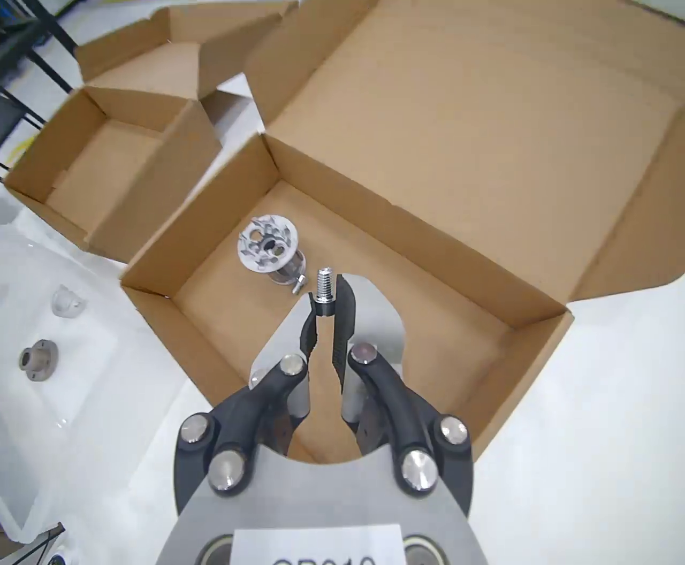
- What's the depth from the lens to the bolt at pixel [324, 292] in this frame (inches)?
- It's 4.6 inches away.
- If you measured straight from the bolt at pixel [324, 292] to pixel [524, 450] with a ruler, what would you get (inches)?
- Around 8.5 inches.
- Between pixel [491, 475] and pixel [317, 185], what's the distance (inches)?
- Straight line: 11.8 inches.
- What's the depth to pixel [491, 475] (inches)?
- About 7.6 inches.
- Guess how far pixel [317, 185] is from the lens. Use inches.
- Estimated at 10.5 inches.
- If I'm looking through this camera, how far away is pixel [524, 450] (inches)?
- Roughly 7.6 inches from the viewpoint.
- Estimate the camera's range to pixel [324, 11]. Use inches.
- The depth is 9.1 inches.
